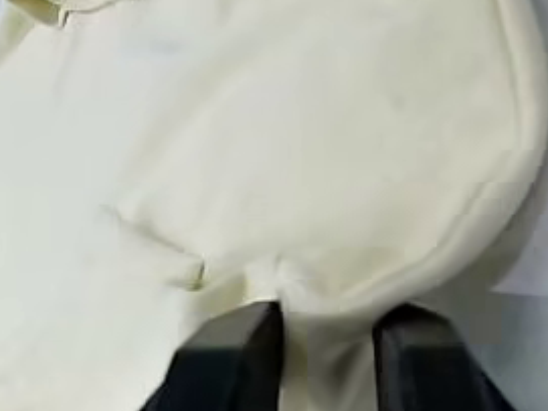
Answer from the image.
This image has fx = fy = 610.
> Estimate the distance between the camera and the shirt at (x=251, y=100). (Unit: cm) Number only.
17.2
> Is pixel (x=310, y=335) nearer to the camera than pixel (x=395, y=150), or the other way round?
pixel (x=310, y=335)
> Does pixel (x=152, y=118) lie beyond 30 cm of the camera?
no
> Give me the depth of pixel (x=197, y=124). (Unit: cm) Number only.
19.2
